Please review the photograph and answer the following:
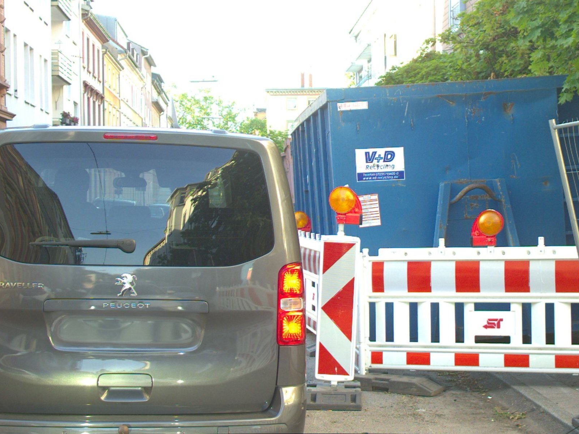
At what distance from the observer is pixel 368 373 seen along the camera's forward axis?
9.69 meters

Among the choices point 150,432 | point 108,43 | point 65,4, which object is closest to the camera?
point 150,432

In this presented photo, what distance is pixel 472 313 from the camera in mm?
11490

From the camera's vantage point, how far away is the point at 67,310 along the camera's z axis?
5772 millimetres

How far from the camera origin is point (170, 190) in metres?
5.85

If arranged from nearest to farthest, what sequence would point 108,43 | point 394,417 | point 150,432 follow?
point 150,432, point 394,417, point 108,43

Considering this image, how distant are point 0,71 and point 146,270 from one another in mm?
30442

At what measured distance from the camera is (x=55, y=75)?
156ft

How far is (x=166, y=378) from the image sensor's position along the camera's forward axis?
19.2 feet

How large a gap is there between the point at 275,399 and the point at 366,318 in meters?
3.47

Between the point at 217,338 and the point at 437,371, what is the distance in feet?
21.1

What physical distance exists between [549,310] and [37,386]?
6667 mm

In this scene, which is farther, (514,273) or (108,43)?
(108,43)

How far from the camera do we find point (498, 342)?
11503mm

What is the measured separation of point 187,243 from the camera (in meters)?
5.82

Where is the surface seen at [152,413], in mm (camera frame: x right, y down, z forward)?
(-645, 919, 5825)

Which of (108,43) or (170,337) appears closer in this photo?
(170,337)

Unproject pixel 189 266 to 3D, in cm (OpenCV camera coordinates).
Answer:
(-47, 24, 592)

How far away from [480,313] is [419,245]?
1064 millimetres

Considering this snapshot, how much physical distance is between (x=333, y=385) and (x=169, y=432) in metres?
3.89

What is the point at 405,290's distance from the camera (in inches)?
395

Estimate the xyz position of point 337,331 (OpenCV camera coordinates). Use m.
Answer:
(0.36, 0.86, 9.37)
